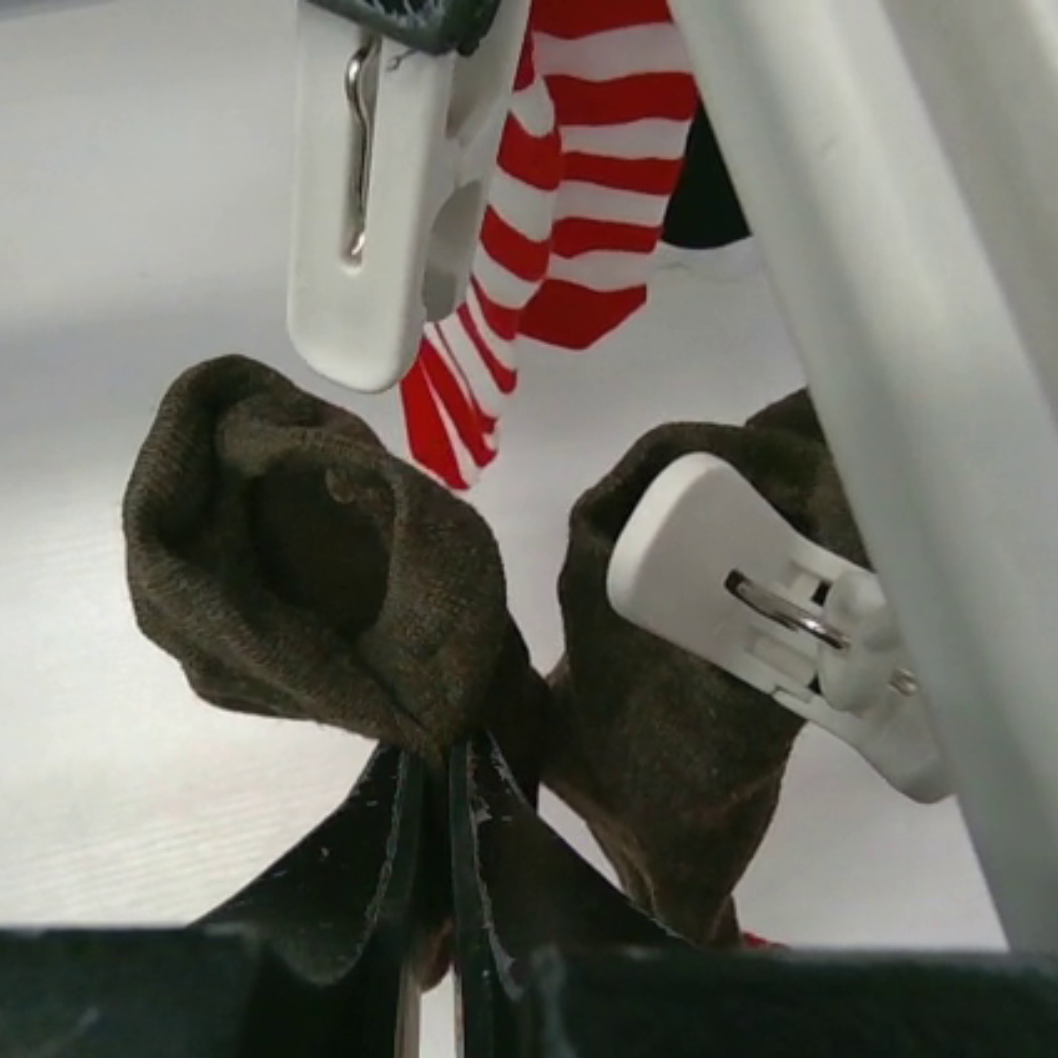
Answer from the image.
In reality, the brown-grey sock at pixel column 313, row 580 is 52 millimeters wide.
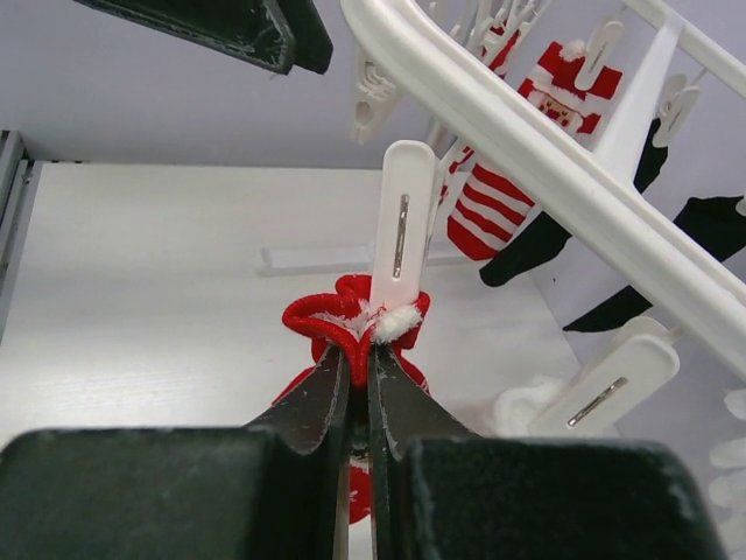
In reality, the white clip at pixel column 410, row 162 is 14 millimeters wide.
